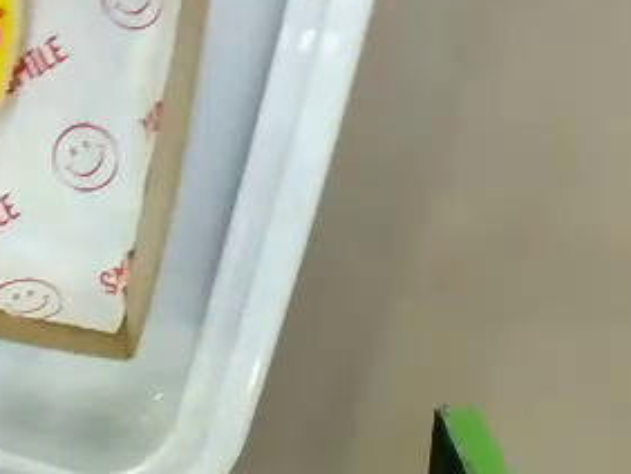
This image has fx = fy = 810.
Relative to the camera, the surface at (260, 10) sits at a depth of 194 mm.
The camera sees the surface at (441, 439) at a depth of 139 mm.
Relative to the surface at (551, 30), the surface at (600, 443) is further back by 38 mm.
